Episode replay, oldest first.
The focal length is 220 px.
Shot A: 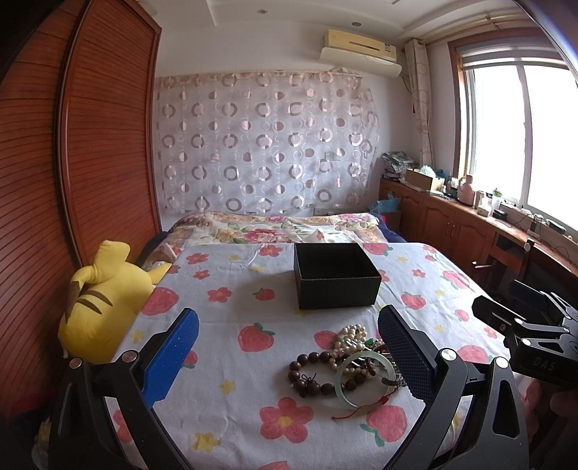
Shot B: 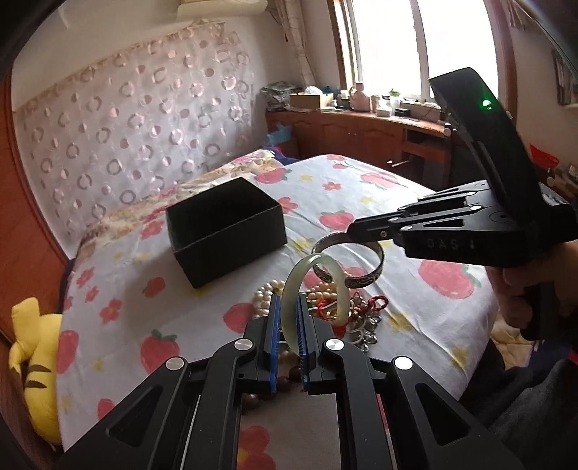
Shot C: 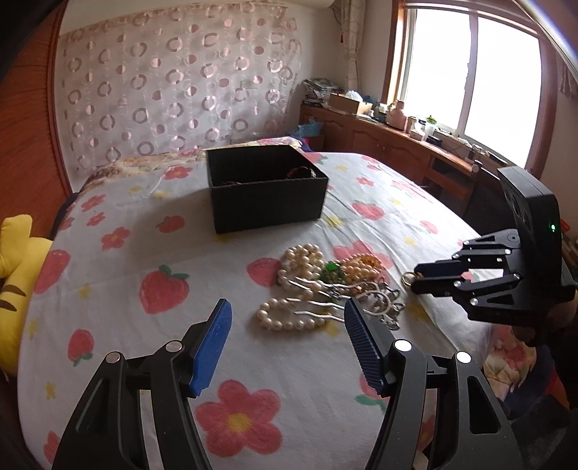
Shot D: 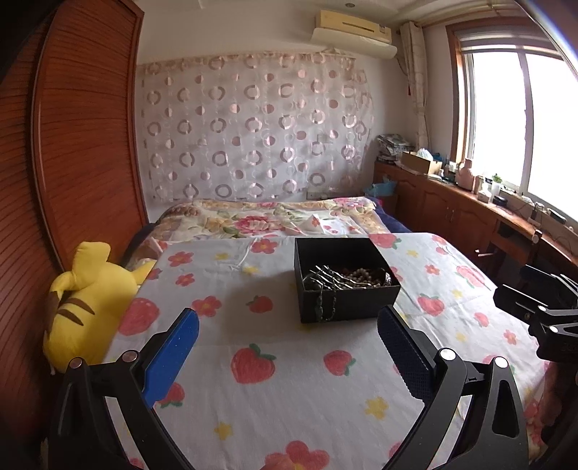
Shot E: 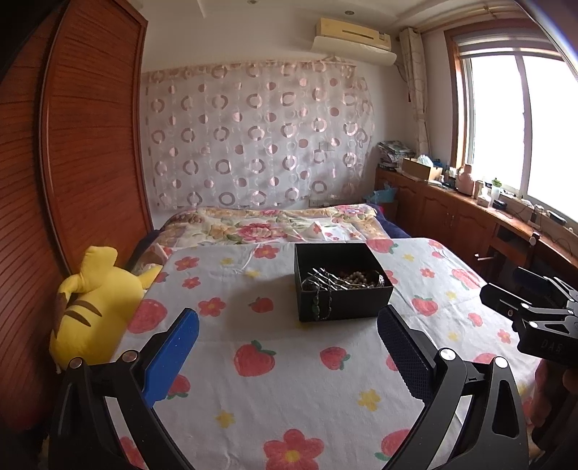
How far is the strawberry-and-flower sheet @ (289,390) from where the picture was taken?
0.20 m
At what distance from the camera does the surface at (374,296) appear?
0.28 m
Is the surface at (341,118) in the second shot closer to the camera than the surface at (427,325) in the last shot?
no
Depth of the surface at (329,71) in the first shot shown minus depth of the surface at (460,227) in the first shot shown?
0.48 m
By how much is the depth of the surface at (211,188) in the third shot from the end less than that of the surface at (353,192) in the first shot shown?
2.07 m
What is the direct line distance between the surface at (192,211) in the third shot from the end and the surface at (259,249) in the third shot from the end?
0.11 m
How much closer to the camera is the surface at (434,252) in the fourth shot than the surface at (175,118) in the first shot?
1.28 m
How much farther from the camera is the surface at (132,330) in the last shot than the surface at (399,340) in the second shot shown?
0.09 m
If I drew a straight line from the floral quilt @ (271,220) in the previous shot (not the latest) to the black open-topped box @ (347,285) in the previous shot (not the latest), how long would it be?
1.02 m
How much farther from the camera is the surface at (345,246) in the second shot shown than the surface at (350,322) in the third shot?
0.16 m
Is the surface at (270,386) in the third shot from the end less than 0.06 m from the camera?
no
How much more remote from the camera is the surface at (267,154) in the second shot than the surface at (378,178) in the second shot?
0.96 m
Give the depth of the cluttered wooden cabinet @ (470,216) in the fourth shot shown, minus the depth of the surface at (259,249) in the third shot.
0.87 m
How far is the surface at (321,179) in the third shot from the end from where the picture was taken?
0.23 m
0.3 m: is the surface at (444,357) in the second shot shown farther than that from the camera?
no
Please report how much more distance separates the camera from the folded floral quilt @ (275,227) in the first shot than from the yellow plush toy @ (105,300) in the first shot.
0.97 m
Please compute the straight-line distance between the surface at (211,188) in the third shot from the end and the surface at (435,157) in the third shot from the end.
1.40 m
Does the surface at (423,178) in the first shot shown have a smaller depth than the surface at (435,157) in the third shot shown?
no
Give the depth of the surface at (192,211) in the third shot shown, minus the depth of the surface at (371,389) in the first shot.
0.06 m
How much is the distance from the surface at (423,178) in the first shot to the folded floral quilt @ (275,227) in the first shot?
1.37 m
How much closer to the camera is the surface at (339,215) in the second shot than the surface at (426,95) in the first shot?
1.23 m
